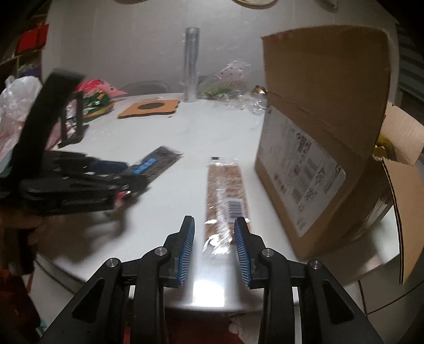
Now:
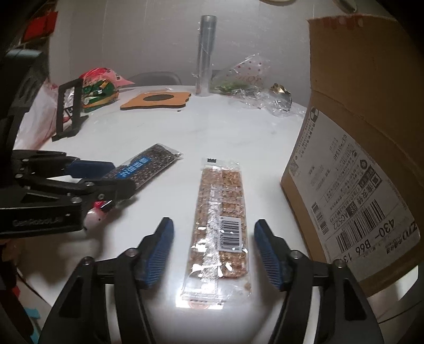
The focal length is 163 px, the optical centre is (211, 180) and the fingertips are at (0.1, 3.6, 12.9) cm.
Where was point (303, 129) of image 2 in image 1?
[264, 121]
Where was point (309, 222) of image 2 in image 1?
[273, 188]
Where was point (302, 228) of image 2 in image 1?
[270, 195]
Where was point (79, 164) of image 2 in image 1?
[101, 163]
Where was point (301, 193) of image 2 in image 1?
[266, 168]
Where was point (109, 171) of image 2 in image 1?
[124, 169]
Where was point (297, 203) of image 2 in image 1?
[264, 176]
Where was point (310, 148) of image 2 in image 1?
[269, 134]
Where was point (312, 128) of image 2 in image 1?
[268, 119]
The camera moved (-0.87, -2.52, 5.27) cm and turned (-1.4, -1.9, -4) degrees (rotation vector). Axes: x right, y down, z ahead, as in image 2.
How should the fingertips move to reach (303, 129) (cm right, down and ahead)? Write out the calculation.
Match in image 1: (264, 121)
Lens distortion: too large to triangulate
Estimated depth: about 13.2 cm
Right of the camera: about 8.7 cm
Down from the camera: about -4.9 cm
Offset = (right, down, depth) - fingertips = (8.7, -4.9, 13.2) - (0.1, 3.6, 12.9) = (8.6, -8.5, 0.3) cm
Between the fingers? no
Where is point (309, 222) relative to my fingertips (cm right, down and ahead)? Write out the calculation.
Match in image 1: (273, 188)
Lens distortion: too large to triangulate
Estimated depth: about 11.9 cm
Right of the camera: about 8.5 cm
Down from the camera: about 3.7 cm
Offset = (right, down, depth) - fingertips = (8.5, 3.7, 11.9) - (0.1, 3.6, 12.9) = (8.4, 0.1, -1.0) cm
Between the fingers? no
